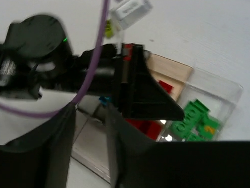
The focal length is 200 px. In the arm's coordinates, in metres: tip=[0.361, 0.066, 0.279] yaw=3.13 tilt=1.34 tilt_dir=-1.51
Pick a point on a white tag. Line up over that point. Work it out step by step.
White tag: pixel (129, 6)
Where the gripper would land: (131, 151)
Offset right in the image ≈ 0.033 m
Offset up in the image ≈ 0.126 m
Image right, in the arm's axes = (cos(yaw), sin(yaw)) = (cos(3.13), sin(3.13)) = (-1.000, 0.012)
Image up, in the arm's axes = (-sin(yaw), cos(yaw)) = (-0.012, -1.000)
Move = offset right · image right + offset up · image up = 0.033 · (-1.000, 0.012) + 0.126 · (-0.012, -1.000) = (-0.035, -0.126) m
Target = tip + move = (0.361, 0.066) + (-0.035, -0.126) = (0.326, -0.060) m
Length of the move = √((-0.035)² + (-0.126)²) = 0.131 m
Already lined up (within 0.02 m)? 0.131 ≥ 0.02, so no
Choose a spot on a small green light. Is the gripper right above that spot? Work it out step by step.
Small green light: pixel (64, 38)
Where the gripper would land: (131, 151)
Offset right in the image ≈ -0.035 m
Offset up in the image ≈ 0.082 m
Image right, in the arm's axes = (cos(yaw), sin(yaw)) = (cos(3.13), sin(3.13)) = (-1.000, 0.012)
Image up, in the arm's axes = (-sin(yaw), cos(yaw)) = (-0.012, -1.000)
Move = offset right · image right + offset up · image up = -0.035 · (-1.000, 0.012) + 0.082 · (-0.012, -1.000) = (0.034, -0.082) m
Target = tip + move = (0.361, 0.066) + (0.034, -0.082) = (0.395, -0.016) m
Length of the move = √(0.034² + (-0.082)²) = 0.089 m
Lined up (within 0.02 m)? 0.089 ≥ 0.02, so no
